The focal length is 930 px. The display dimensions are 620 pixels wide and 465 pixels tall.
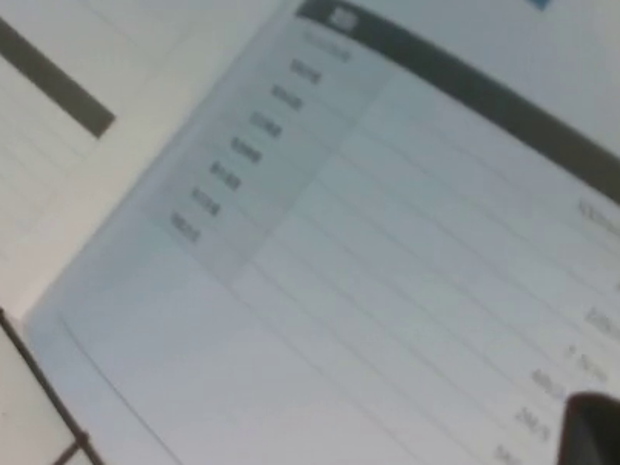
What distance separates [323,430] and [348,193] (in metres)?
0.056

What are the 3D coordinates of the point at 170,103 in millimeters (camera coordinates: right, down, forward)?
(-40, -36, 262)

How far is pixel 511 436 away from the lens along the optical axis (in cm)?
19.8

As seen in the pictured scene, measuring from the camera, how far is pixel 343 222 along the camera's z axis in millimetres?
222

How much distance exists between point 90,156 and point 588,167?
134mm

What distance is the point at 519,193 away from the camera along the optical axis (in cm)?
21.0

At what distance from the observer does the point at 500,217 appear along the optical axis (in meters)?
0.210

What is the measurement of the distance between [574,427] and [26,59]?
20.6 centimetres

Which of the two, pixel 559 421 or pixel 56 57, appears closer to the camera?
pixel 559 421

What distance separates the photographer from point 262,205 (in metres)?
0.233

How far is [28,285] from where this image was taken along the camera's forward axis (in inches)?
10.23

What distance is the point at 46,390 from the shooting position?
255mm

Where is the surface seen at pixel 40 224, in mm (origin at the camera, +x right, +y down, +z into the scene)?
(-76, -2, 260)

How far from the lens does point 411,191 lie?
21.8 cm

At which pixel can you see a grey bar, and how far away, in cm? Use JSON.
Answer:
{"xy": [493, 108], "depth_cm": 21.8}

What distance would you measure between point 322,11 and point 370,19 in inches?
0.65
